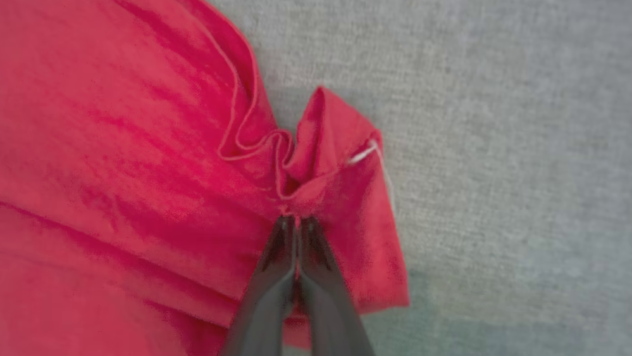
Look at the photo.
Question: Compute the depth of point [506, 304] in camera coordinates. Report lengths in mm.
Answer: Around 99 mm.

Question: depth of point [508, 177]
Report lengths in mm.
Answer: Point [508, 177] sits about 96 mm away.

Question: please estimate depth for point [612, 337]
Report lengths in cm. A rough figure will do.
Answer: Approximately 10 cm.

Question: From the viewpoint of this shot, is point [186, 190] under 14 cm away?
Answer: yep

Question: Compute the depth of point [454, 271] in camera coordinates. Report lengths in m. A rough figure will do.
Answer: It's roughly 0.10 m from the lens.

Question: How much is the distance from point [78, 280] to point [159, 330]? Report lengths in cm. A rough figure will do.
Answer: approx 3 cm

